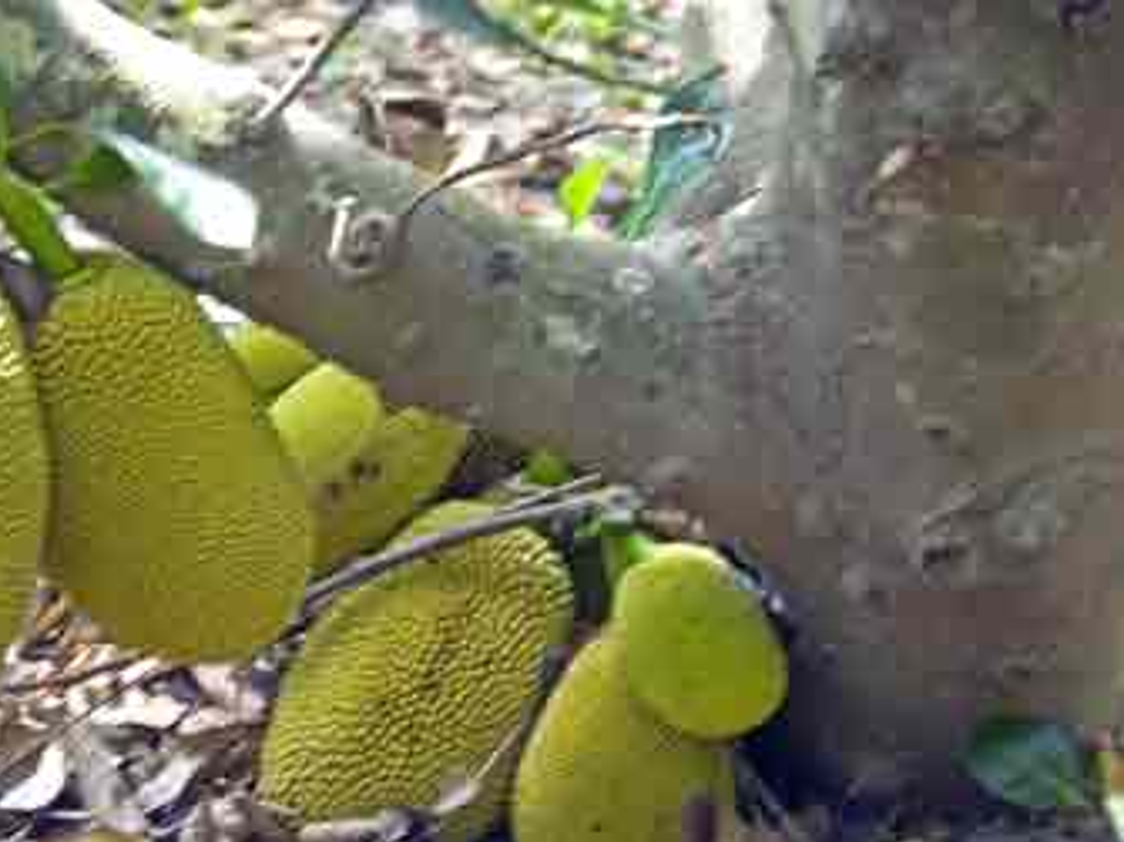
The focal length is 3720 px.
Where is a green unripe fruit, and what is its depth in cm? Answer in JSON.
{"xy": [166, 471], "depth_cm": 243.6}
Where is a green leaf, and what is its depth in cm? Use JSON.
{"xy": [679, 149], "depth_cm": 284.9}
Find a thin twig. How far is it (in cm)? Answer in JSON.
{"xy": [390, 229], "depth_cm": 259.5}
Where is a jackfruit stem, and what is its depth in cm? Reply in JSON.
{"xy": [18, 209], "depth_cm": 245.9}
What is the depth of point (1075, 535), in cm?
274.5
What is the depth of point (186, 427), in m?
2.445
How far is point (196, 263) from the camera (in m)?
2.569
